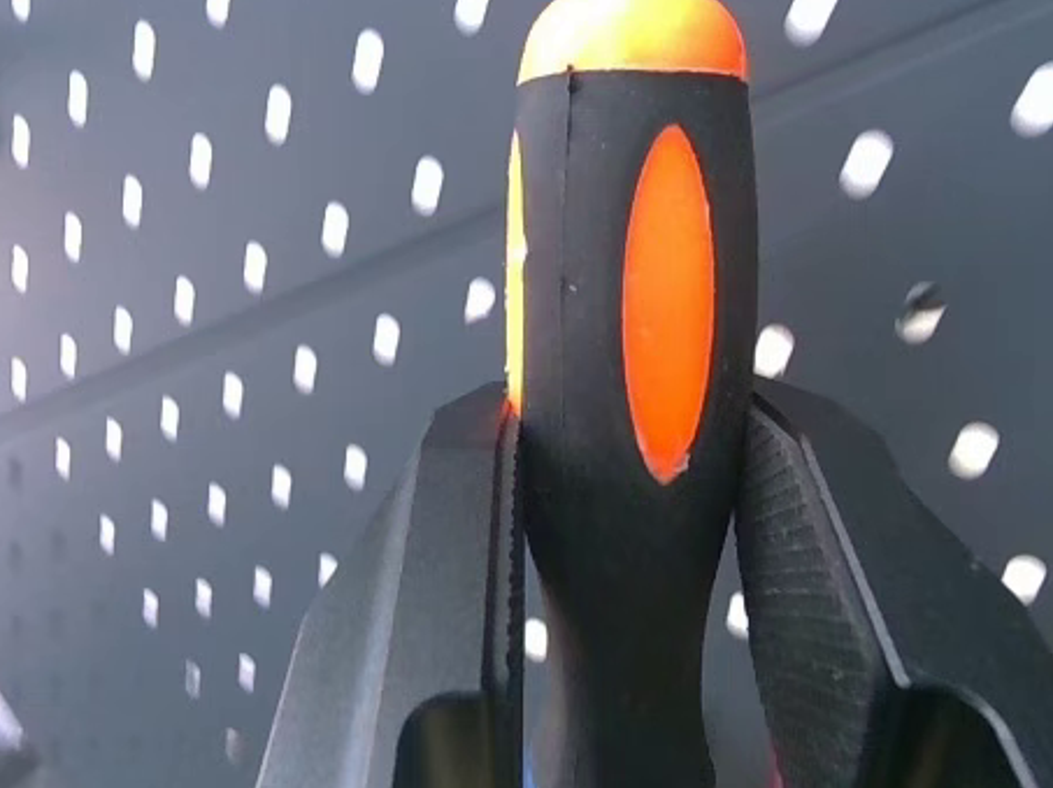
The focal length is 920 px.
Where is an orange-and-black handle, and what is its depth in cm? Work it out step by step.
Pixel: (631, 254)
Edges: (516, 411), (744, 416)
Size in pixels = √((744 − 516)² + (416 − 411)²) = 228 px
True size ≈ 2.1 cm
Depth = focal length × true size ÷ size in pixels = 920 × 2.1 ÷ 228 = 8.5 cm
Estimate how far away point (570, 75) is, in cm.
8.0
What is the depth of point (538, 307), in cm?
8.3
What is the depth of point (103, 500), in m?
0.226
